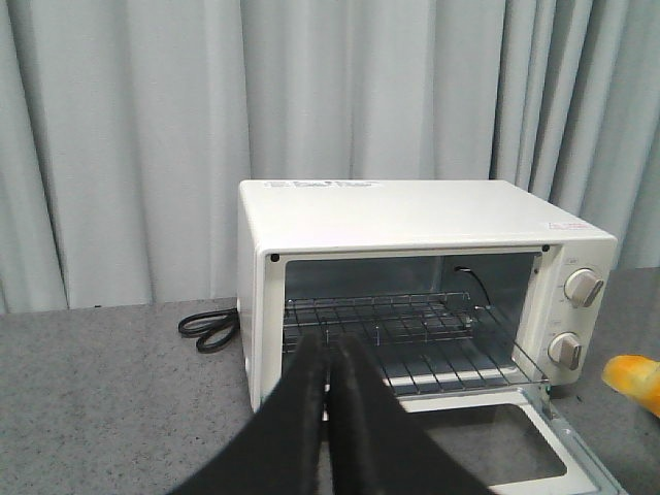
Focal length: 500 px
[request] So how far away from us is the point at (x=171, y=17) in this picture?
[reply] About 60.7 centimeters.
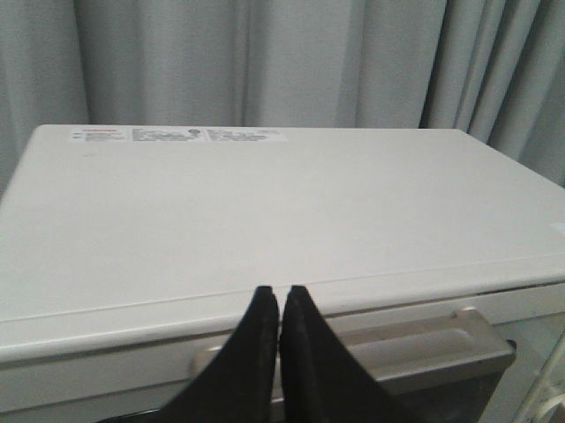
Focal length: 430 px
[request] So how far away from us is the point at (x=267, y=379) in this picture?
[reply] About 7.5 centimeters.
